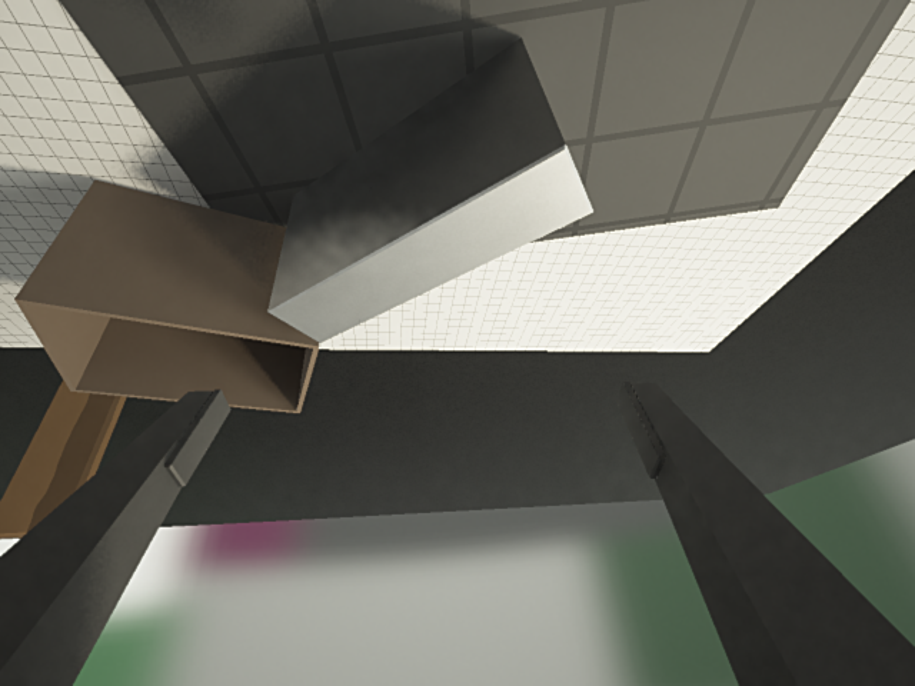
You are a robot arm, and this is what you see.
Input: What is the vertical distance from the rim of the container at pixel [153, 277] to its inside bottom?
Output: around 68mm
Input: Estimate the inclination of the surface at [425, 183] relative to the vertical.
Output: around 0°
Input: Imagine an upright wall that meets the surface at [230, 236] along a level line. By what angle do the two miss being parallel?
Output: around 0°
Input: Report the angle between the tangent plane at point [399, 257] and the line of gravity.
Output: around 90°
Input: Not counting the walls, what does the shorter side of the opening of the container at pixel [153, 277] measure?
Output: around 66mm
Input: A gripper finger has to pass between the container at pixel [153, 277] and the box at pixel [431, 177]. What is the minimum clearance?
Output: around 6mm
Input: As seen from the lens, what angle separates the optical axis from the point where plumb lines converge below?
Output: around 56°
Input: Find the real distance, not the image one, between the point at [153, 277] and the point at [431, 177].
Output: around 124mm
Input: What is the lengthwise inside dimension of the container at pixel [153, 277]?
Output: around 99mm
